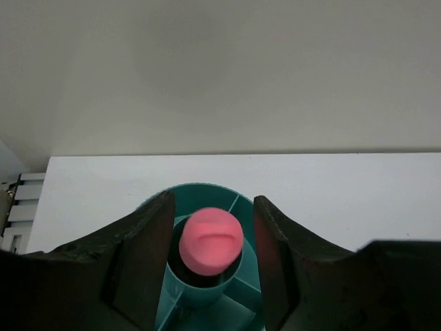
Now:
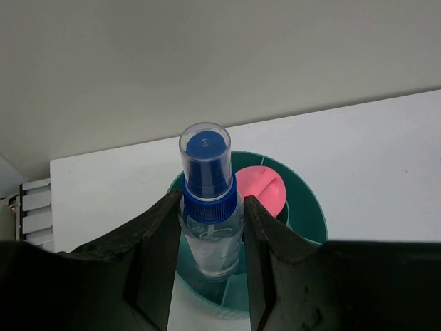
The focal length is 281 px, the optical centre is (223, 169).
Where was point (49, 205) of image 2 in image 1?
[38, 199]
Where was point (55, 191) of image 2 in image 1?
[46, 187]
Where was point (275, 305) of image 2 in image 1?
on the gripper
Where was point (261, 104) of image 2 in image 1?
[264, 137]
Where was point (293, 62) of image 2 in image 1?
[299, 102]
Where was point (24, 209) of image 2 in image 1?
[17, 198]
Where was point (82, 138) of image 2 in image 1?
[82, 142]
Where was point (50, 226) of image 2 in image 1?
[33, 220]
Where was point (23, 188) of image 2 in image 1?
[21, 178]
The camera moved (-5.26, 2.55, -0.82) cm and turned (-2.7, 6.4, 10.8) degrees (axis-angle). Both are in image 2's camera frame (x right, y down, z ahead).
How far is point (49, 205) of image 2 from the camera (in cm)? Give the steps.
In image 1: (38, 199)
Lens distortion: small
Corrected for the turn = (38, 199) rotated by (2.7, -6.4, -10.8) degrees = (0, 227)
Parallax in x = 0 - 49 = -49 px
Pixels from centre = 0 - 223 = -223 px
Depth = (focal length × move right - pixels from centre × move ahead) / parallax = (281 × (-5.26) - (-223) × (-0.82)) / (-49) = (-1478.06 - 182.86) / (-49) = -1660.92 / (-49) = 33.9 cm
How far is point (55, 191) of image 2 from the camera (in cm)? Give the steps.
In image 1: (46, 187)
Lens distortion: small
Corrected for the turn = (46, 187) rotated by (2.7, -6.4, -10.8) degrees = (6, 213)
Parallax in x = 6 - 55 = -49 px
Pixels from centre = 6 - 223 = -217 px
Depth = (focal length × move right - pixels from centre × move ahead) / parallax = (281 × (-5.26) - (-217) × (-0.82)) / (-49) = (-1478.06 - 177.94) / (-49) = -1656 / (-49) = 33.8 cm
